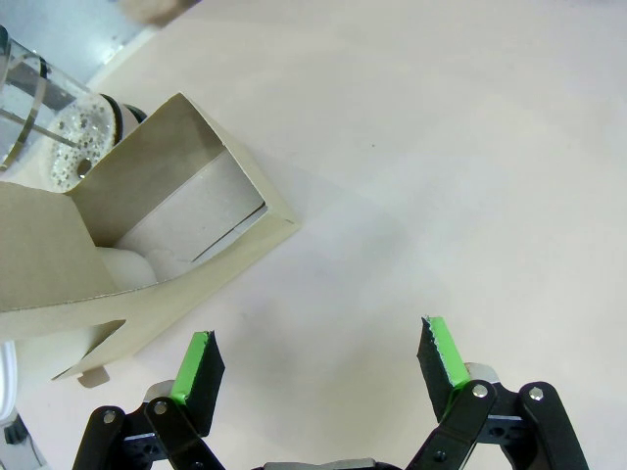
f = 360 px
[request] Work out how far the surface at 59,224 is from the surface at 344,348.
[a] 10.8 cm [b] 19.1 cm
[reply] b
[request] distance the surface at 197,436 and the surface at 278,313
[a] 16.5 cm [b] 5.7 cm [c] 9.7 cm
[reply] a
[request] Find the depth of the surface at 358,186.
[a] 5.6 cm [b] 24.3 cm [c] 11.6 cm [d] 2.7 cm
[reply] b
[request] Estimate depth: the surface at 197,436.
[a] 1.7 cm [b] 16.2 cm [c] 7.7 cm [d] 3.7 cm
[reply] c
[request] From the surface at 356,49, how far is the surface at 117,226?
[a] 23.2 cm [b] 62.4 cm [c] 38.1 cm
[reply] a
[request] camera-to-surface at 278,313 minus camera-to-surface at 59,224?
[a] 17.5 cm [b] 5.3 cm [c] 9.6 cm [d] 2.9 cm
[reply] c
